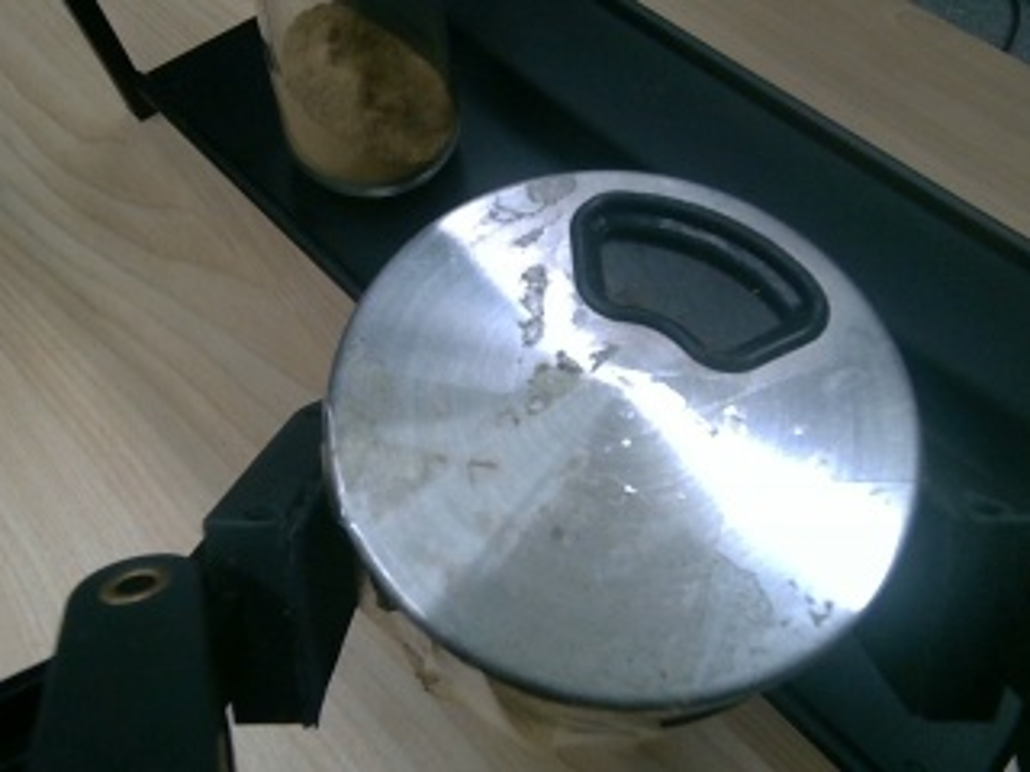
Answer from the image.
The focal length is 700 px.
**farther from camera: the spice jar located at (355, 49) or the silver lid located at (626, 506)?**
The spice jar.

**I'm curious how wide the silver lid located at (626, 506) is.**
2.5 inches.

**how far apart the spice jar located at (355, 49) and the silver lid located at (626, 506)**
7.8 inches.

